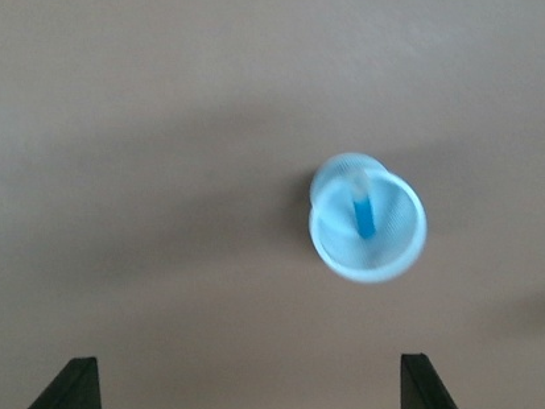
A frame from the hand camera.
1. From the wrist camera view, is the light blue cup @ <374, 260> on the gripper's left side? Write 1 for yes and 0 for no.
0
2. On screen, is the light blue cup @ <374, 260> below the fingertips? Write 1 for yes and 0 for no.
0.
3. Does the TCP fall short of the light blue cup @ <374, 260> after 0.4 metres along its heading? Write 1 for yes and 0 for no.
0
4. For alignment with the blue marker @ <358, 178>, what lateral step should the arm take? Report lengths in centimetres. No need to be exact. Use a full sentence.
Measured left/right from the fingertips, the blue marker @ <358, 178> sits 7 centimetres right.
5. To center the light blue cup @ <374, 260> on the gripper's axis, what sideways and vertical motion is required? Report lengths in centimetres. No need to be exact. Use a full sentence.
It's 9 centimetres right and 4 centimetres down in the gripper's frame.
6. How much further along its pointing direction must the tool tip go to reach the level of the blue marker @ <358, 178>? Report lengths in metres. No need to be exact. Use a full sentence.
The gripper's remaining advance to be level with the blue marker @ <358, 178> is 0.24 metres.
